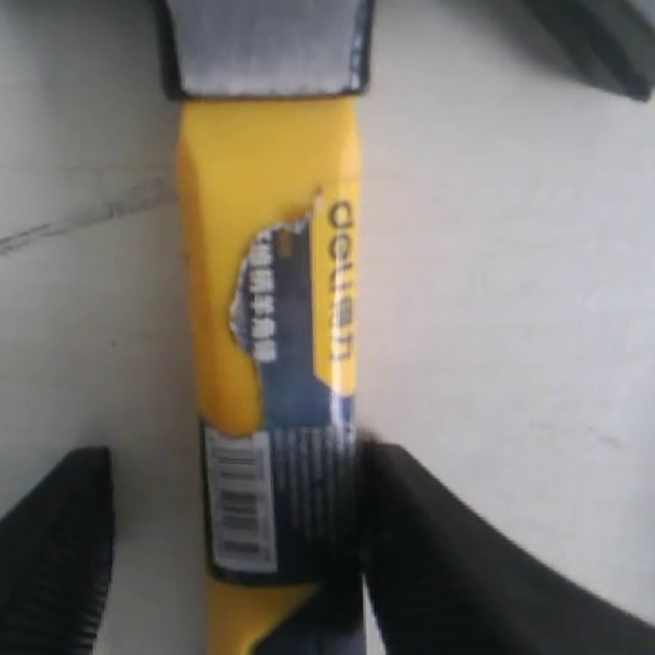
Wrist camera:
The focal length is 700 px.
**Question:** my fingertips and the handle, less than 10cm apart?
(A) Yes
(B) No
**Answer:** A

